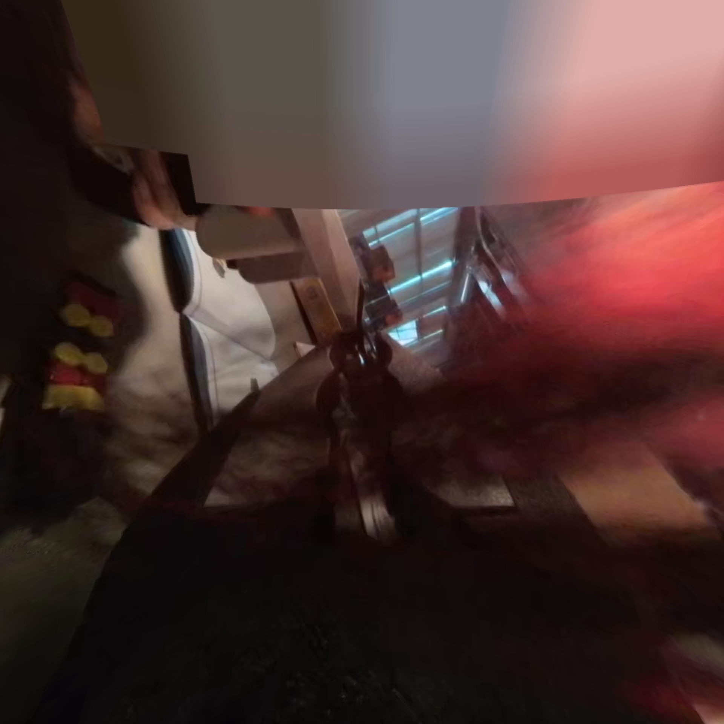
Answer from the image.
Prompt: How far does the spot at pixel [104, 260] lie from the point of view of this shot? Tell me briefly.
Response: From the viewpoint of this photo, the spot at pixel [104, 260] is 144 mm away.

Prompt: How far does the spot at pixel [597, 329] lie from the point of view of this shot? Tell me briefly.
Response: From the viewpoint of this photo, the spot at pixel [597, 329] is 1507 mm away.

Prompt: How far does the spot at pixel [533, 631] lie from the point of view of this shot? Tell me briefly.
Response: From the viewpoint of this photo, the spot at pixel [533, 631] is 44 mm away.

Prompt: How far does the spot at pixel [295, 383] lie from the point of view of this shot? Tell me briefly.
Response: From the viewpoint of this photo, the spot at pixel [295, 383] is 100 mm away.

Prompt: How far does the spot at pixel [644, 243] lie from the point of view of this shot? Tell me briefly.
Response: From the viewpoint of this photo, the spot at pixel [644, 243] is 1642 mm away.

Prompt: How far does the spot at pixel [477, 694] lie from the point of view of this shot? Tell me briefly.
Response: From the viewpoint of this photo, the spot at pixel [477, 694] is 38 mm away.

